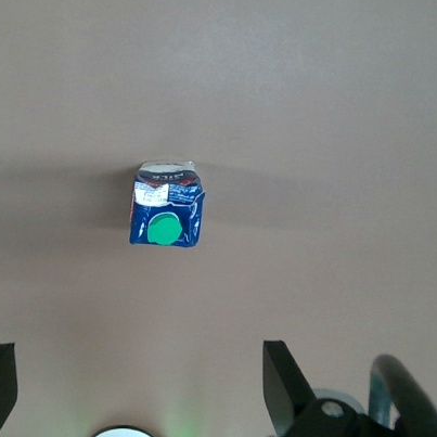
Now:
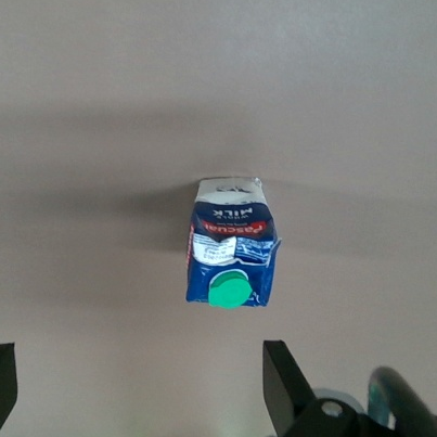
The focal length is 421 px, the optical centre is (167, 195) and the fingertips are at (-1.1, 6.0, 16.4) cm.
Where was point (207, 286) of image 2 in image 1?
[146, 225]
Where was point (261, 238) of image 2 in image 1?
[188, 185]
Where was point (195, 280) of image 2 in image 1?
[137, 222]
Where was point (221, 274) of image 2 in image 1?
[157, 215]
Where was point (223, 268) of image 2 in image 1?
[159, 210]
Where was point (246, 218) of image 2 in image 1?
[178, 179]
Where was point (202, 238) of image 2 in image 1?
[142, 185]
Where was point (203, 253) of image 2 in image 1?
[142, 196]
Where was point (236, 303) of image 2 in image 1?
[170, 240]
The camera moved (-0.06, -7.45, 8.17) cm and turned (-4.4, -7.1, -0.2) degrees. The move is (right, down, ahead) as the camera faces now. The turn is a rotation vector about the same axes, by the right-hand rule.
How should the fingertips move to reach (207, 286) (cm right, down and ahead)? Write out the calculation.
Match in image 1: (146, 225)
Lens distortion: small
Without the rotation = (146, 225) rotated by (4.4, 7.1, 0.2) degrees = (198, 193)
Parallax in y = 193 - 286 = -93 px
Pixels from centre = 193 - 195 = -2 px
Depth = (focal length * move down - pixels from centre * move ahead) / parallax = (421 * (-7.45) - (-2) * 8.17) / (-93) = (-3136.45 - (-16.34)) / (-93) = -3120.11 / (-93) = 33.5 cm
Right of the camera = (x - centre x) * depth / focal length = (207 - 167) * 33.5 / 421 = 3.2 cm
Down from the camera = (y - centre y) * depth / focal length = (286 - 195) * 33.5 / 421 = 7.2 cm
Offset = (right, down, depth) - fingertips = (3.2, 7.2, 33.5) - (-1.1, 6.0, 16.4) = (4.3, 1.2, 17.1) cm
Would closing now pinch that exact spot? no
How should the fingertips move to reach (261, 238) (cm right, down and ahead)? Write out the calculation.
Match in image 1: (188, 185)
Lens distortion: small
Without the rotation = (188, 185) rotated by (4.4, 7.1, 0.2) degrees = (241, 152)
Parallax in y = 152 - 238 = -86 px
Pixels from centre = 152 - 195 = -43 px
Depth = (focal length * move down - pixels from centre * move ahead) / parallax = (421 * (-7.45) - (-43) * 8.17) / (-86) = (-3136.45 - (-351.31)) / (-86) = -2785.14 / (-86) = 32.4 cm
Right of the camera = (x - centre x) * depth / focal length = (261 - 167) * 32.4 / 421 = 7.2 cm
Down from the camera = (y - centre y) * depth / focal length = (238 - 195) * 32.4 / 421 = 3.3 cm
Offset = (right, down, depth) - fingertips = (7.2, 3.3, 32.4) - (-1.1, 6.0, 16.4) = (8.3, -2.7, 16.0) cm
Would closing now pinch that exact spot? no
